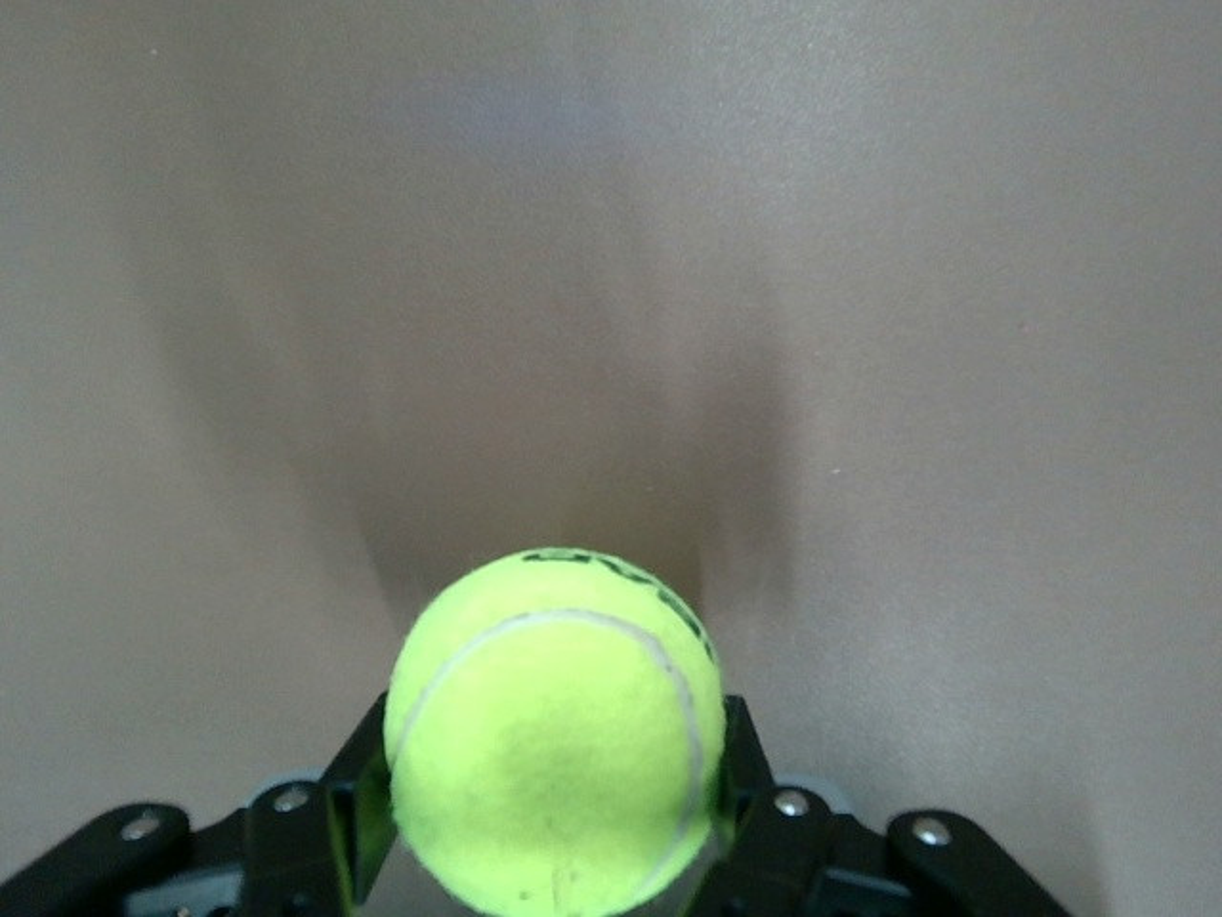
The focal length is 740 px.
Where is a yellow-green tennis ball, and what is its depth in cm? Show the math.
Location: (558, 715)
Edge pixels: (384, 732), (722, 732)
Apparent size = 722 − 384 = 338 px
Real size ≈ 6.0 cm
Distance = focal length × real size / apparent size = 740 × 6.0 / 338 = 13.1 cm
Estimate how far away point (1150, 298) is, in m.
0.149
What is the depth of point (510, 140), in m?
0.158
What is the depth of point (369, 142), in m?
0.162
